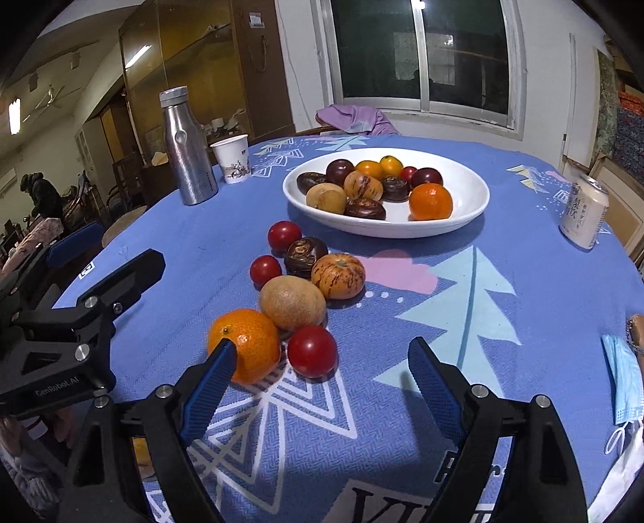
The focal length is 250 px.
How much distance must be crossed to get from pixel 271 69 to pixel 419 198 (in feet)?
4.580

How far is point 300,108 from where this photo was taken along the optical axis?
4.233 feet

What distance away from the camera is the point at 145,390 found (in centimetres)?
13.9

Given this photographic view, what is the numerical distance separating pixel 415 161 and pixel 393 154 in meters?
0.042

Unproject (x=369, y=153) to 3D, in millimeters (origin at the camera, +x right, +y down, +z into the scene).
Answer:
(75, -200, 371)

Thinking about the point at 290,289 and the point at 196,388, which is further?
the point at 290,289

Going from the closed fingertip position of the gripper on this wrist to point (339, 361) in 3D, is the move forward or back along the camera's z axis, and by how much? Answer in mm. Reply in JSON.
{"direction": "forward", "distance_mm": 24}

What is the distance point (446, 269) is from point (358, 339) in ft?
0.340

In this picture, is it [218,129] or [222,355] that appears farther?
[218,129]

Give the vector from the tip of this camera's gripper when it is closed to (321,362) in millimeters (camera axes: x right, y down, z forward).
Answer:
(-2, 13, 5)

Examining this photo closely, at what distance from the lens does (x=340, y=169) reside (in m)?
0.276

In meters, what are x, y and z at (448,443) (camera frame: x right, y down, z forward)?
(0.069, 0.094, 0.101)

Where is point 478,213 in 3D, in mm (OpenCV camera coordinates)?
(147, -58, 197)

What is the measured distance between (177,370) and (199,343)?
0.096 ft

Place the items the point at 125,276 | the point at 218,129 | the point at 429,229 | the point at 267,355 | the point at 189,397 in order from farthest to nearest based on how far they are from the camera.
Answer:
the point at 218,129 > the point at 429,229 > the point at 267,355 > the point at 125,276 > the point at 189,397

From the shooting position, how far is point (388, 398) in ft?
0.426

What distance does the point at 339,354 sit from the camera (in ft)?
0.516

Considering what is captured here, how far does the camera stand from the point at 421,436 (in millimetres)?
108

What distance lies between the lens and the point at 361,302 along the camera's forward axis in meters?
0.187

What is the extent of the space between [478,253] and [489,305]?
68mm

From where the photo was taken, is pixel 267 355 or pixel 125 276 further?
pixel 267 355

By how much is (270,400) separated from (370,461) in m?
0.071

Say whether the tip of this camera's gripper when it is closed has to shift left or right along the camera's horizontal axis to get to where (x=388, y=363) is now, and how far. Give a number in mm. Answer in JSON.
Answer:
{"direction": "right", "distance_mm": 40}

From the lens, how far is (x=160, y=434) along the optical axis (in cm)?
4.9

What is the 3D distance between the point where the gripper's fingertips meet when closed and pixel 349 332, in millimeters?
44

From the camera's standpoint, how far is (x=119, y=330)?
185 millimetres

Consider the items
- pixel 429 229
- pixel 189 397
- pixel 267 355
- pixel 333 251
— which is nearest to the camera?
pixel 189 397
